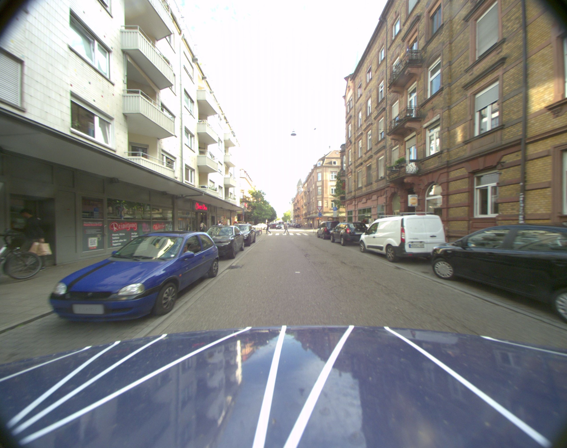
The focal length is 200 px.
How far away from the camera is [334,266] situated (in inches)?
304

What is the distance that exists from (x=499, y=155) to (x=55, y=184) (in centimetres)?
1653

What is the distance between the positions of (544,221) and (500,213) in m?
1.45

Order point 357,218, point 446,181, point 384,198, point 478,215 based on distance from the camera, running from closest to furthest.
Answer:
1. point 478,215
2. point 446,181
3. point 384,198
4. point 357,218

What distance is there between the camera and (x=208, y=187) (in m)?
19.0

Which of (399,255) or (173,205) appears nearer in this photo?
(399,255)

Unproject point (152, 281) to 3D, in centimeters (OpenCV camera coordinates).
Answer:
(-221, 92, 332)

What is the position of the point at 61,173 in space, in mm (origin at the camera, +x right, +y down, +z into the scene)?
(-7548, -1772, 6740)

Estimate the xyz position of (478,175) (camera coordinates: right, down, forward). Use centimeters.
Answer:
(899, -234, 922)

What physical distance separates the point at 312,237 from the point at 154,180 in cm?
1768

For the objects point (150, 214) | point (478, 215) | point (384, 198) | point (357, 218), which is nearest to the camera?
point (478, 215)

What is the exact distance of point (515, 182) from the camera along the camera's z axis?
299 inches

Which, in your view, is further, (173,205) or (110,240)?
(173,205)

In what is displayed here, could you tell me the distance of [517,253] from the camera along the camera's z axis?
3767mm

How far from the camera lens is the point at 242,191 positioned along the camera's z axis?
60.5m

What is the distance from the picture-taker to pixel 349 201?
25.3 metres

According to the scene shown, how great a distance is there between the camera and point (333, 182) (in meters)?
49.0

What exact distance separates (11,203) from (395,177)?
17.7m

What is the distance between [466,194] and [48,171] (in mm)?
16639

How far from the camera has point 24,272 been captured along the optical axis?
16.2ft

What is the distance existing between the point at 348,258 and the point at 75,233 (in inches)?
429

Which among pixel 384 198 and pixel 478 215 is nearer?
pixel 478 215

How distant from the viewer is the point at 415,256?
694 cm
